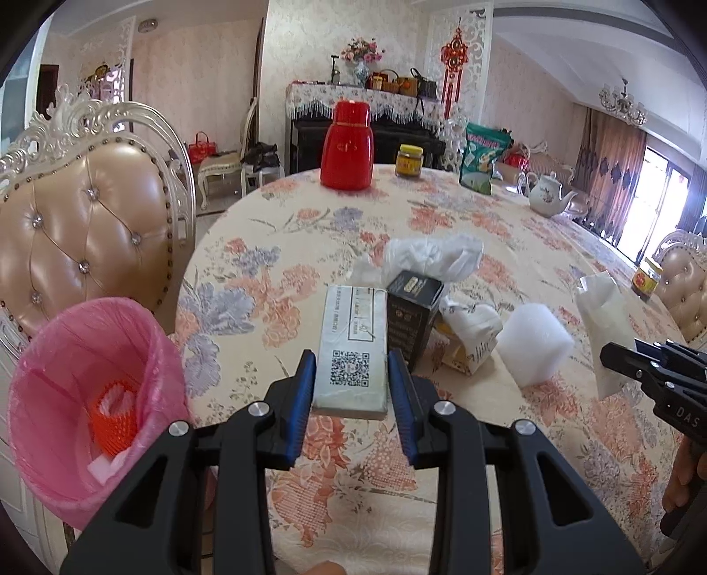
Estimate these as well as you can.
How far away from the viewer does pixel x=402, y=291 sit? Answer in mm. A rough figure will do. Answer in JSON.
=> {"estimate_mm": 203}
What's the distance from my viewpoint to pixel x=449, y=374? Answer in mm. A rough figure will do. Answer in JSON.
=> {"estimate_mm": 246}
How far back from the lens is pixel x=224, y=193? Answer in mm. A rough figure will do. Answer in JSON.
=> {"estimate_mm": 2733}
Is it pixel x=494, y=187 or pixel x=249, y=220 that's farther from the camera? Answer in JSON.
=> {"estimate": "pixel x=494, y=187"}
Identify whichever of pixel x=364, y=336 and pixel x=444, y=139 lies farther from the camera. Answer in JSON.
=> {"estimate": "pixel x=444, y=139"}
